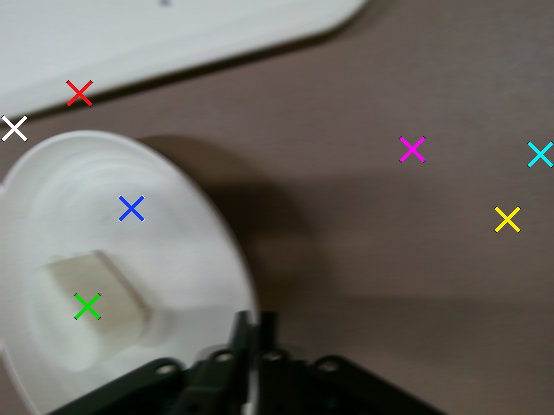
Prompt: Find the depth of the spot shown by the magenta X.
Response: 0.151 meters

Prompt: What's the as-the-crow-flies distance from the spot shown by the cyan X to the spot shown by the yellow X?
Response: 0.029 meters

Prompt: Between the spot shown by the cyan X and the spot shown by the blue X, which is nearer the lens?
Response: the spot shown by the cyan X

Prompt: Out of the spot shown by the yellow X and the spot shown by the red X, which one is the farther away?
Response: the spot shown by the red X

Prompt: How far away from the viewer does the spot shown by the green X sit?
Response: 0.170 meters

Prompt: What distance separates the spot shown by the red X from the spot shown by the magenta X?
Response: 0.189 meters

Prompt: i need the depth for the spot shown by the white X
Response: 0.222 meters

